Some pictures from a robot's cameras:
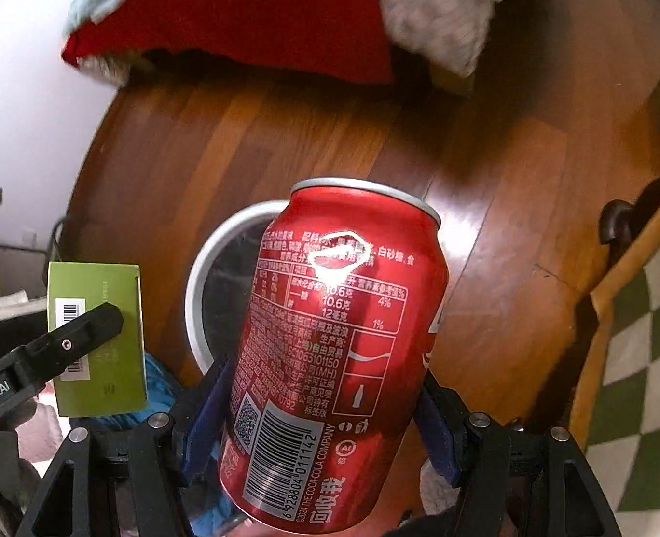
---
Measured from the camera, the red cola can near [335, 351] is 72 mm away.
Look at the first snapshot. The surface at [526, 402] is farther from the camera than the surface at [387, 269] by 357 mm.
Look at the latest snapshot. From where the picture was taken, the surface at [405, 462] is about 492 mm away.
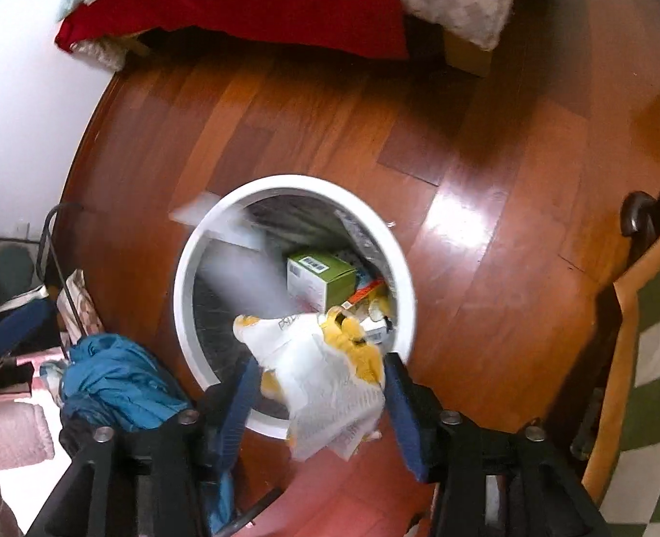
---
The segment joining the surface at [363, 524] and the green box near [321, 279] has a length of 560 mm.
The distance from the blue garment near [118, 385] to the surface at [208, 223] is 487 mm.
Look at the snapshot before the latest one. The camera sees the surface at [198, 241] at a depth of 735 mm.
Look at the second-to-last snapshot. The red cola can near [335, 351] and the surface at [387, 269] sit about 24 mm from each other.
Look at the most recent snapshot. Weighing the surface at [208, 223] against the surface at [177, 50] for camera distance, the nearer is the surface at [208, 223].
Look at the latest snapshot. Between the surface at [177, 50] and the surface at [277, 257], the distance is 1058 mm.
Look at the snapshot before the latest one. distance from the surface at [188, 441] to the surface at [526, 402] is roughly 585 mm
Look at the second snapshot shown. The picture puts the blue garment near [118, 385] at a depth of 489 mm.
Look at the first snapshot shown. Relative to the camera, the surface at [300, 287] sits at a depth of 75 mm.
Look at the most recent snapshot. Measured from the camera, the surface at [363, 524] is 475 mm away.
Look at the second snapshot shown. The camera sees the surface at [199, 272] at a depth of 317 mm.
